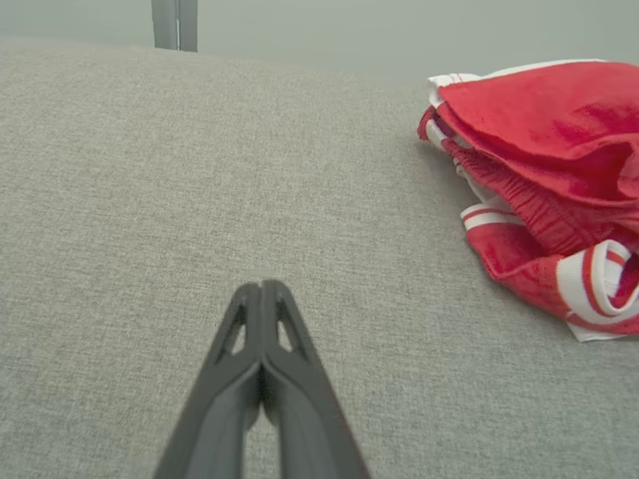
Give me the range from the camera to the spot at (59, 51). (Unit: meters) Approx. 0.37 m
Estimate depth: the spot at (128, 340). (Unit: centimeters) Approx. 17 cm
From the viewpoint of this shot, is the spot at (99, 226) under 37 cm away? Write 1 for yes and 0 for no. 1
